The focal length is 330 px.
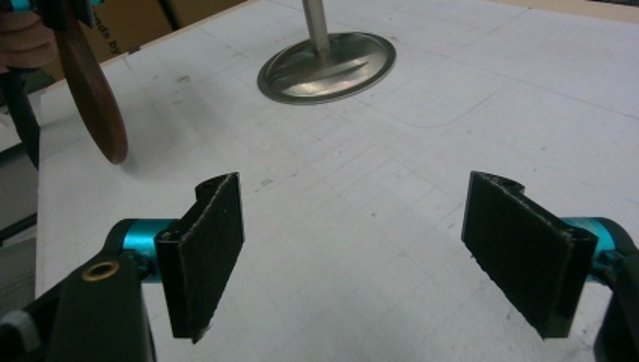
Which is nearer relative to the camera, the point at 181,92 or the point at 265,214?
the point at 265,214

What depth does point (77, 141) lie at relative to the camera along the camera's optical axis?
1.130ft

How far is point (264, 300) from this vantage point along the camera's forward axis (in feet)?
0.574

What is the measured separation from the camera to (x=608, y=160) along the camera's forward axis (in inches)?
7.55

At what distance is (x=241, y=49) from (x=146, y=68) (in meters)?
0.138

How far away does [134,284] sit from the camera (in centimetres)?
5.7

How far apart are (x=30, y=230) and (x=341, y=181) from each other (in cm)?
151.1

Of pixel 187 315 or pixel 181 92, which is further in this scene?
pixel 181 92

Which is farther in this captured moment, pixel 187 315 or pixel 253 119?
pixel 253 119

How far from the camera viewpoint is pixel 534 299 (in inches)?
2.94

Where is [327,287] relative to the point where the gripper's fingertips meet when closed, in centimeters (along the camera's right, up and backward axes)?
(-0.5, -5.0, -6.1)

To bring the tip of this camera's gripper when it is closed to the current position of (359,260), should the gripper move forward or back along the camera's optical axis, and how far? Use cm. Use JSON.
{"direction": "forward", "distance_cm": 6.8}

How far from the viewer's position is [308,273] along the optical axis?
0.181 metres

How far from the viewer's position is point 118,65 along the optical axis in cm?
48.2

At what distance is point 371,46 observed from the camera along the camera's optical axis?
0.345 metres

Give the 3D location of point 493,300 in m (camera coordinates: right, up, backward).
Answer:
(0.081, -0.056, -0.151)

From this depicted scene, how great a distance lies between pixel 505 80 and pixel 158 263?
28.9 cm

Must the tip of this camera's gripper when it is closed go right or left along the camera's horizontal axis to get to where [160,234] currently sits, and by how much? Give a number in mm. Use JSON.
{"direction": "left", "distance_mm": 41}

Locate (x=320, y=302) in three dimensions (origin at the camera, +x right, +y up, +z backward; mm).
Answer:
(0, -63, -168)

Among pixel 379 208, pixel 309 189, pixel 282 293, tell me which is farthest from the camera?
pixel 309 189

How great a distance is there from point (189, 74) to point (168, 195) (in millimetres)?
214

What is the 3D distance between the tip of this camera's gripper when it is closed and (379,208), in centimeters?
9.4

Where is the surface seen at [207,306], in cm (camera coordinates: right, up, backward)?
(-2.5, -2.8, -7.1)

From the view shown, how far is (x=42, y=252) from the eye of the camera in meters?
0.237

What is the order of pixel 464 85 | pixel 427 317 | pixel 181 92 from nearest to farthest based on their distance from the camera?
pixel 427 317 → pixel 464 85 → pixel 181 92

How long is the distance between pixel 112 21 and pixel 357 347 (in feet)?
6.422

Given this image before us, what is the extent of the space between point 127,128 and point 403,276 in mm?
315
